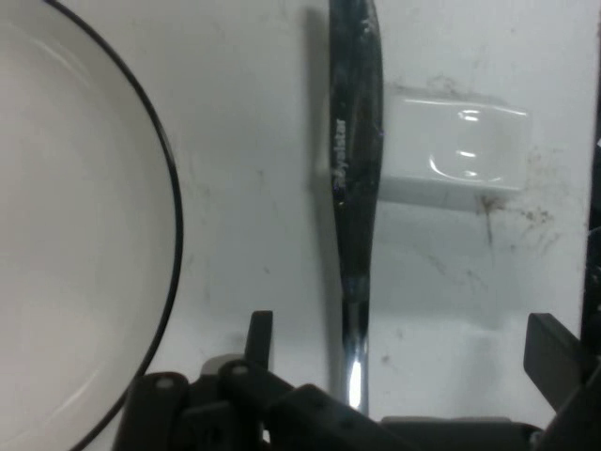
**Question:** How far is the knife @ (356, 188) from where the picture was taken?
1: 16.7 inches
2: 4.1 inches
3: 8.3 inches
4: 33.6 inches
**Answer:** 3

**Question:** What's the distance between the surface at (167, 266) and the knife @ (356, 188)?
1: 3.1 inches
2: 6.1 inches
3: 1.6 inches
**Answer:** 1

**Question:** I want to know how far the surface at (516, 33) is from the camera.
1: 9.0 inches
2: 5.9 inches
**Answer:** 1

